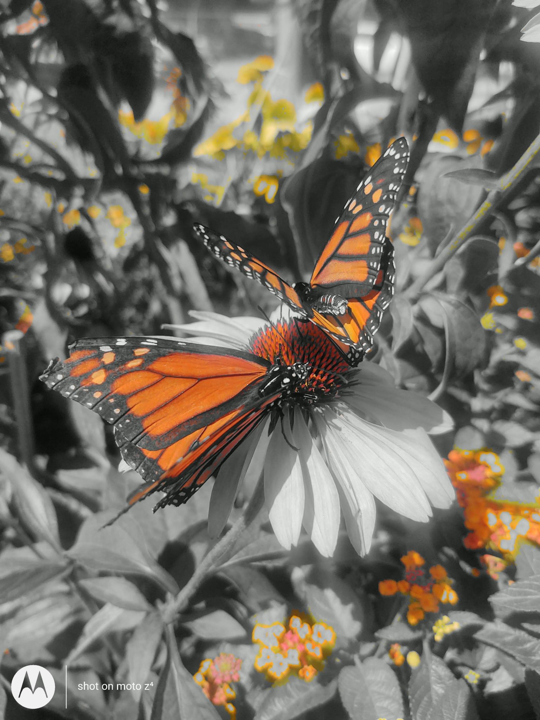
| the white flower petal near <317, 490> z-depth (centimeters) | 17 |
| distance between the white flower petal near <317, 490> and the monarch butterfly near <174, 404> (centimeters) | 4 |
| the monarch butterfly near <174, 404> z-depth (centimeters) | 16 |
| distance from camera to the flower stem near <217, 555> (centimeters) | 17 |
